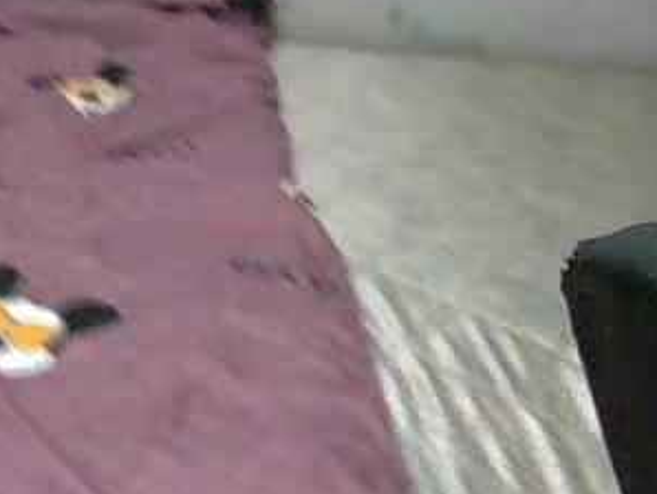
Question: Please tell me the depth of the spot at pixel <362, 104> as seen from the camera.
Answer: 124.8 cm

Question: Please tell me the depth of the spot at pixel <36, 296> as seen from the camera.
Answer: 70.9 cm

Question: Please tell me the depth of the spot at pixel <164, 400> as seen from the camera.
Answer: 63.2 cm

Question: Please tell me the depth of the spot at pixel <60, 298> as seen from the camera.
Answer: 71.2 cm

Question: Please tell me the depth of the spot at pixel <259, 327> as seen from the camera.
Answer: 72.0 cm

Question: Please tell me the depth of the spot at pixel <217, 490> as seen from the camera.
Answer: 56.3 cm

